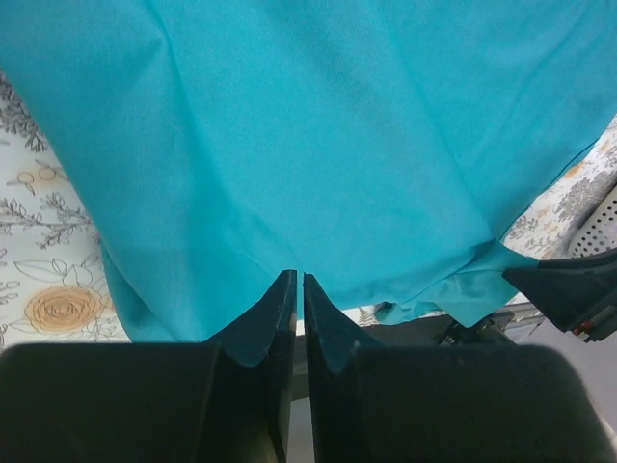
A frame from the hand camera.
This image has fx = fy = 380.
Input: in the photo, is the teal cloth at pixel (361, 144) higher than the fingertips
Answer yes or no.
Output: Yes.
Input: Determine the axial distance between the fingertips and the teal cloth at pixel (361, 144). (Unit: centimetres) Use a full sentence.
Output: The forward distance from the fingertips along the approach axis to the teal cloth is 13.3 cm.
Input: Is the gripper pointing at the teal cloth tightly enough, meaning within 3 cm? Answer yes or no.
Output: No.
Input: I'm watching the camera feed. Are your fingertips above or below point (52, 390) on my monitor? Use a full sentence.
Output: In the photo, the fingertips are above point (52, 390).
